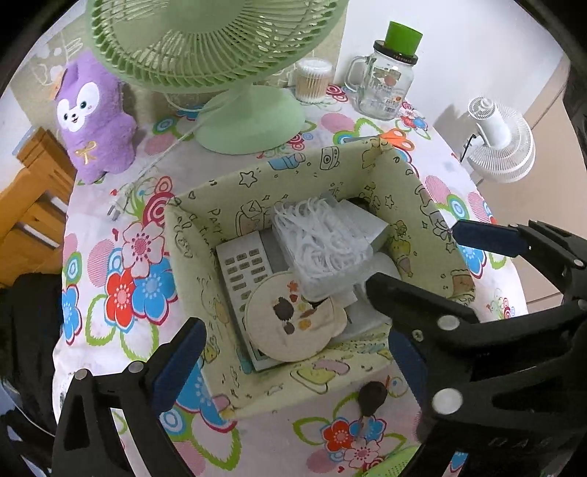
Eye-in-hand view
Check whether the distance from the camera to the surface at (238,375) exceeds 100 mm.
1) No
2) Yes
2) Yes
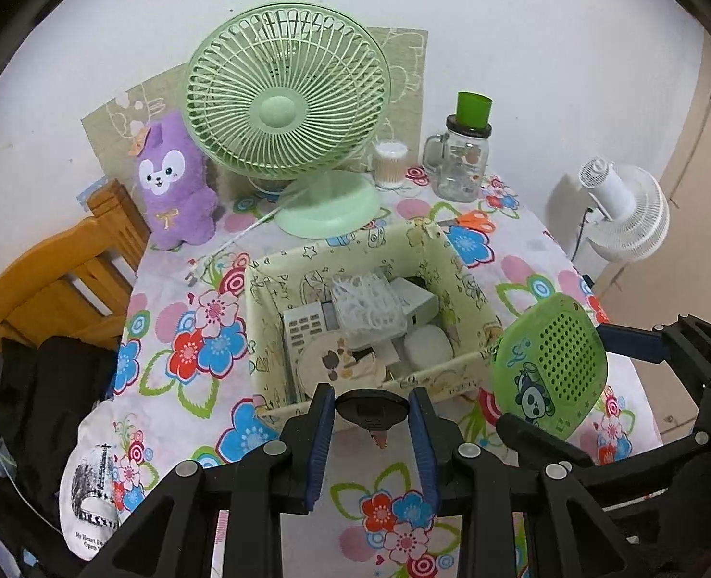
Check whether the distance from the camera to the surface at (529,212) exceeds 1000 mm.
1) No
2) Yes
1) No
